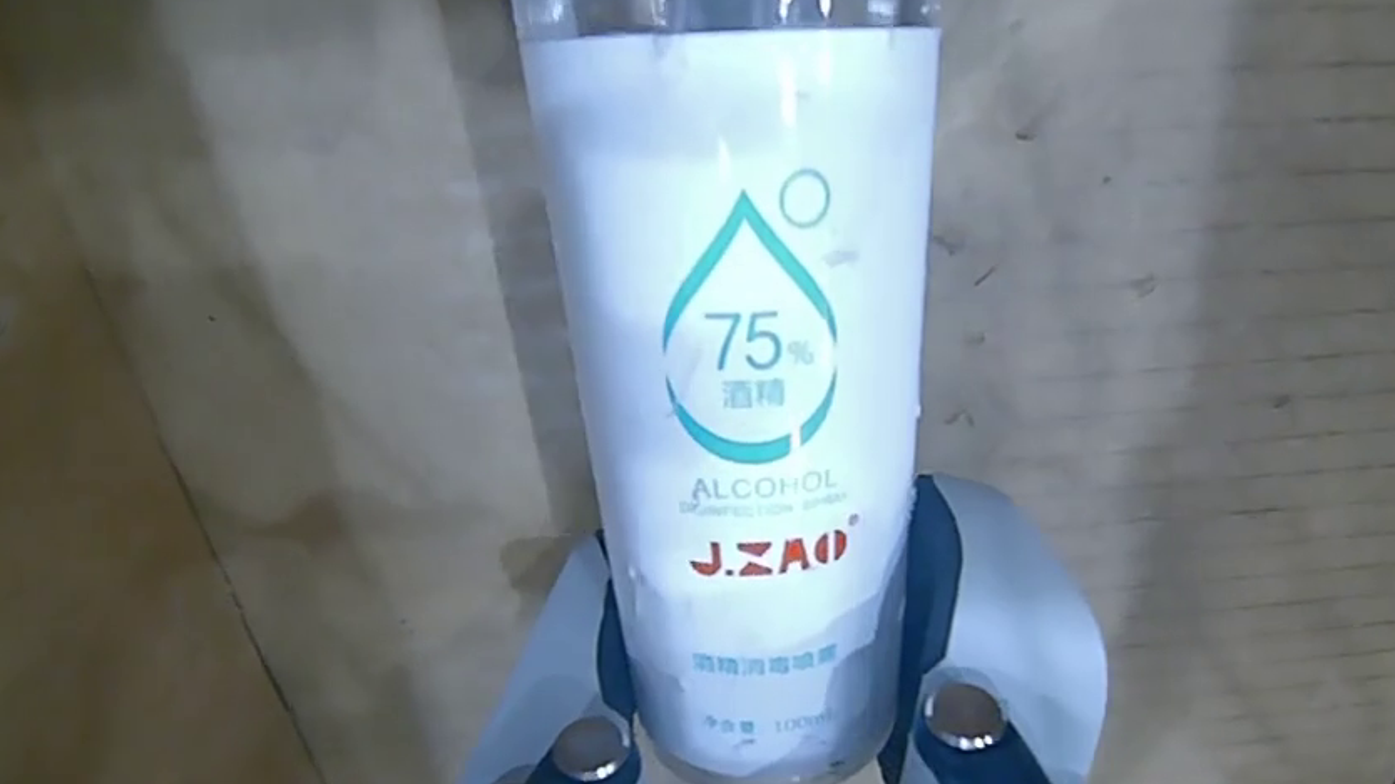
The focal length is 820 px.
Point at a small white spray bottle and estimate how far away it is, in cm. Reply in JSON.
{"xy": [733, 49], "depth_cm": 6.8}
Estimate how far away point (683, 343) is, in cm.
8.0
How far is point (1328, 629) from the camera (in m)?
0.16
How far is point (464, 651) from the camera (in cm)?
15.3
